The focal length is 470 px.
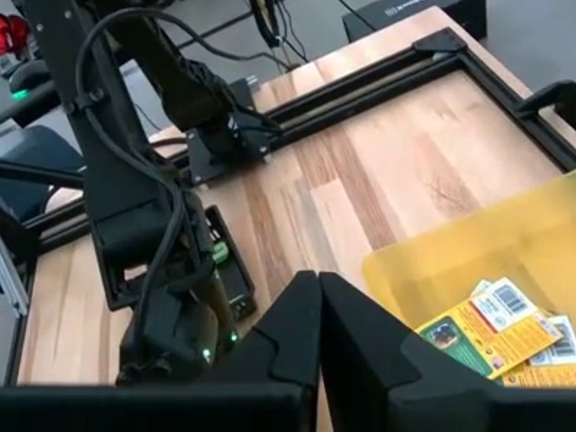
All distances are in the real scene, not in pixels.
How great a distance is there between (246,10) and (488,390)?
3.19 metres

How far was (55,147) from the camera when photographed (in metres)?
1.20

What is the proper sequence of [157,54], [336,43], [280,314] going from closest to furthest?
[280,314], [157,54], [336,43]

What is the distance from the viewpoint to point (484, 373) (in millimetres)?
396

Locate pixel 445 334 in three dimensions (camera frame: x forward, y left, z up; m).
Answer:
(0.425, -0.141, -0.107)

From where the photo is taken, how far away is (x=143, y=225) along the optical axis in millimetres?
331

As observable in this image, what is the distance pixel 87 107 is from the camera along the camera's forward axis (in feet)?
1.07

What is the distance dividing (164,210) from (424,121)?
1.433 ft

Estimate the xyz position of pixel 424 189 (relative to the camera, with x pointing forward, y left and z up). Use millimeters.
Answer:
(577, -166, 33)

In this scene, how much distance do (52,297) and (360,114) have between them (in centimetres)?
53.1

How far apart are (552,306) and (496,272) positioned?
0.190 ft

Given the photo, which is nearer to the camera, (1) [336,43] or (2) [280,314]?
(2) [280,314]

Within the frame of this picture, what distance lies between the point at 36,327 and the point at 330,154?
485mm

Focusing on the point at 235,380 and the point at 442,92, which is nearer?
the point at 235,380

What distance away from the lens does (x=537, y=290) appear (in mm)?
454

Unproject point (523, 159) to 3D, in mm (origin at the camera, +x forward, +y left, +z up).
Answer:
(554, -276, 67)

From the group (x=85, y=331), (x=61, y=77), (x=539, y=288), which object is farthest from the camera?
(x=85, y=331)

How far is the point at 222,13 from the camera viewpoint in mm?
3010

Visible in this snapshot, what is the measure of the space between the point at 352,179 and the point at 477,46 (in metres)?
0.28

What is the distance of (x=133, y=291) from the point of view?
33.7cm

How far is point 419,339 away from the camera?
7.2 centimetres

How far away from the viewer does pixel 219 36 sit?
285.7 centimetres
